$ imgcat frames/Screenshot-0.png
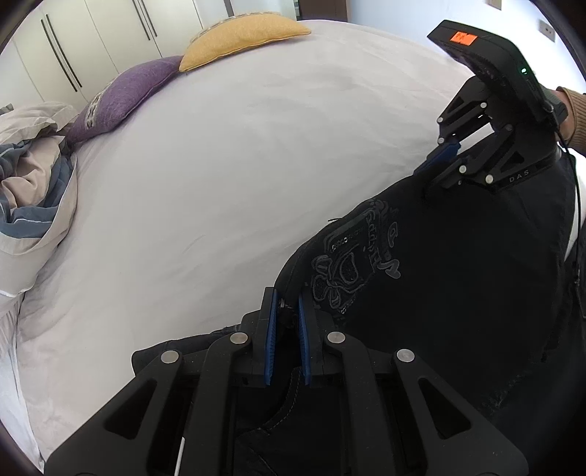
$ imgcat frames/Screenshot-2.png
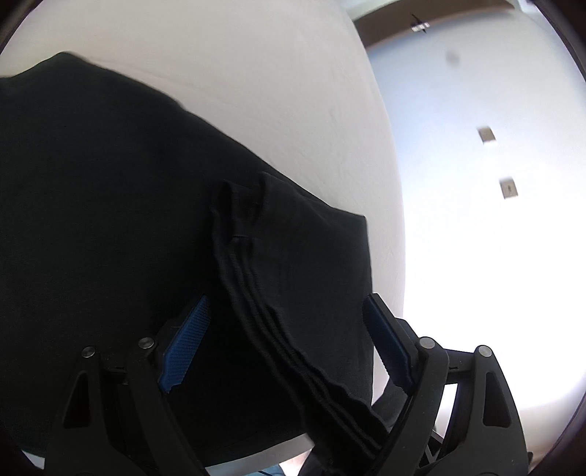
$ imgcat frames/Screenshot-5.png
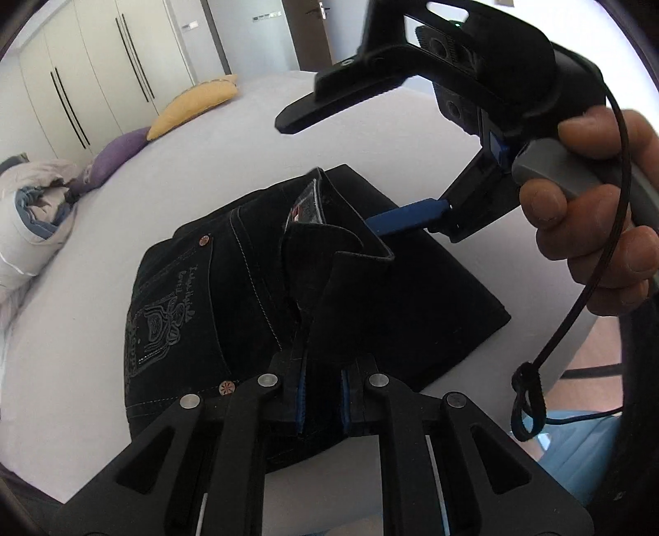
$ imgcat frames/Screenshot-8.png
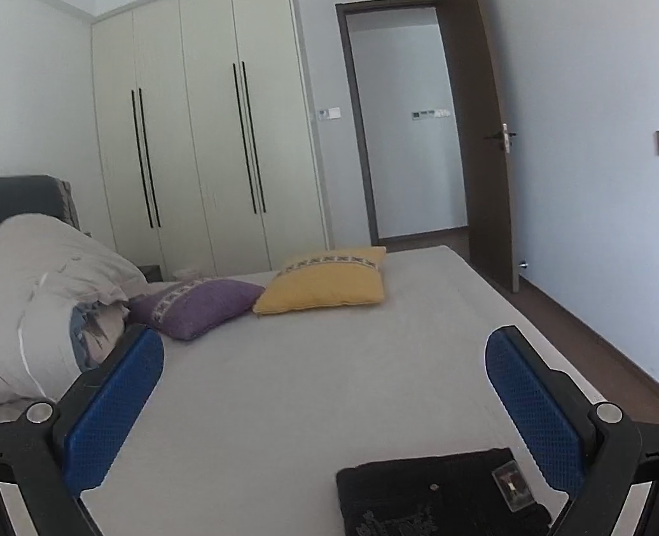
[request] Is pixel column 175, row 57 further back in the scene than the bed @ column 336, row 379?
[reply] Yes.
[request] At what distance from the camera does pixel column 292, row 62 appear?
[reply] Approximately 243.7 centimetres.
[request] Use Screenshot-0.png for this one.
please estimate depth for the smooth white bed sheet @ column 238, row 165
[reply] Approximately 30.4 centimetres.
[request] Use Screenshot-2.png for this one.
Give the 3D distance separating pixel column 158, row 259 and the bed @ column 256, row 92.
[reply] Approximately 21.3 centimetres.
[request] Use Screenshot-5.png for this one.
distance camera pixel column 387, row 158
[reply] Approximately 35.8 centimetres.
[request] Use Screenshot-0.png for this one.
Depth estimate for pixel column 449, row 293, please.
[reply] Approximately 16.8 centimetres.
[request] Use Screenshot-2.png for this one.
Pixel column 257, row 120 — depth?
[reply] Approximately 21.5 centimetres.
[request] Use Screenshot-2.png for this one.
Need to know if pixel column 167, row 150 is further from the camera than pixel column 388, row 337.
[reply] Yes.
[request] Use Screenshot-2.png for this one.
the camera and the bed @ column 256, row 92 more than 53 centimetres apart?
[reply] No.
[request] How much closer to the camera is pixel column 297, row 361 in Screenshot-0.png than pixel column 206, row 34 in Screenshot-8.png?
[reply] 223.6 centimetres.
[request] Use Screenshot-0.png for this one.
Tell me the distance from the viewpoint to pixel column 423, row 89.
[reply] Approximately 35.1 centimetres.
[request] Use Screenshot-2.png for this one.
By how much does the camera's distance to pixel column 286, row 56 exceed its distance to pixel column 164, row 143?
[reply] Approximately 14.4 centimetres.
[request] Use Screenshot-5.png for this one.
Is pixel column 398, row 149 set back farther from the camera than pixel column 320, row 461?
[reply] Yes.
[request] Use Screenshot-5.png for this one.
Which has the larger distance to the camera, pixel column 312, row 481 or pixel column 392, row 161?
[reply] Pixel column 392, row 161.
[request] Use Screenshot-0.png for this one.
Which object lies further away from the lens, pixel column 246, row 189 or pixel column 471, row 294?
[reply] Pixel column 246, row 189.
